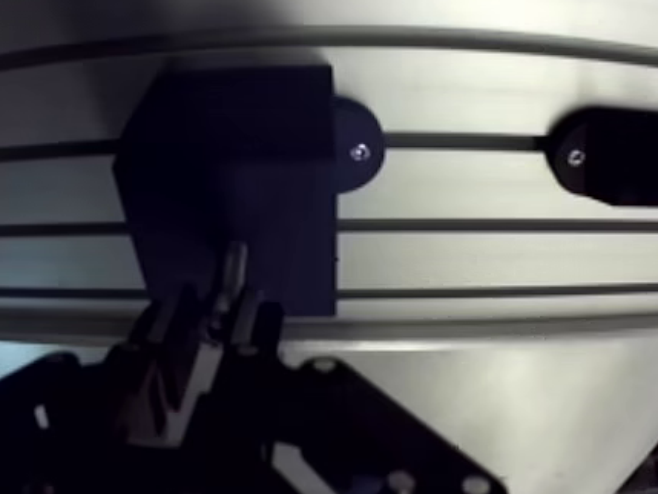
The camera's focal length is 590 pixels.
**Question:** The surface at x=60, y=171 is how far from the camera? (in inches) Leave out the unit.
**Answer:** 10

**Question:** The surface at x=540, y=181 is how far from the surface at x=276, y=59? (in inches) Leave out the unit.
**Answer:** 5

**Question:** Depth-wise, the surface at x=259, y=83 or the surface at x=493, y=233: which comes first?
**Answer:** surface at x=259, y=83

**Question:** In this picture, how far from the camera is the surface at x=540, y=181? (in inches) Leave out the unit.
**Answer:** 11

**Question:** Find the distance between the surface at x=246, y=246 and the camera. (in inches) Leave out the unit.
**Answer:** 8

